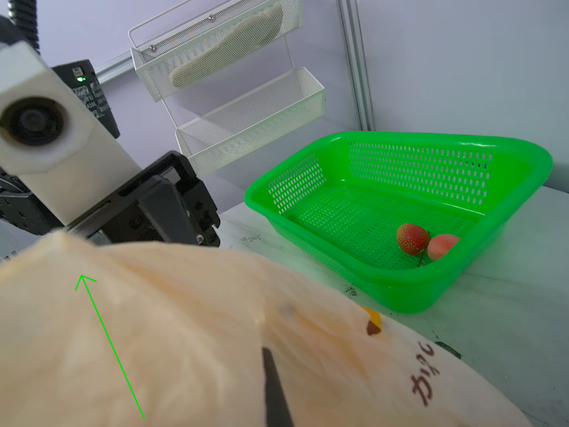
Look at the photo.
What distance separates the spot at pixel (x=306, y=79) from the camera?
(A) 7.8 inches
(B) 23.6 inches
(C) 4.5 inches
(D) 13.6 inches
B
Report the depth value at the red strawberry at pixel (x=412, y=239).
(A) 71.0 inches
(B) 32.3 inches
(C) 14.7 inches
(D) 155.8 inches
C
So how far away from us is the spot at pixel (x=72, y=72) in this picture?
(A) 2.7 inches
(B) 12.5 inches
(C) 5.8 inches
C
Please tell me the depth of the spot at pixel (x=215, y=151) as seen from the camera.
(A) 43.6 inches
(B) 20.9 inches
B
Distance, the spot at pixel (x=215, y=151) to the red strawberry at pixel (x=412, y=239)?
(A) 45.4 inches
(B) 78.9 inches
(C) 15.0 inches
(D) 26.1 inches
C
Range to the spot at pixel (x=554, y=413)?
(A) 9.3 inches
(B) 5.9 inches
A
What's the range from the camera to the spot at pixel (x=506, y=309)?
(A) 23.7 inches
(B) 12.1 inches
B
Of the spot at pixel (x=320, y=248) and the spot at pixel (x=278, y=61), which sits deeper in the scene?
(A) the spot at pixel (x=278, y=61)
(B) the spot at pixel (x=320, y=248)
A
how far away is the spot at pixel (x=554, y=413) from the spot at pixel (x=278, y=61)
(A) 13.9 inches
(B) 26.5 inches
B
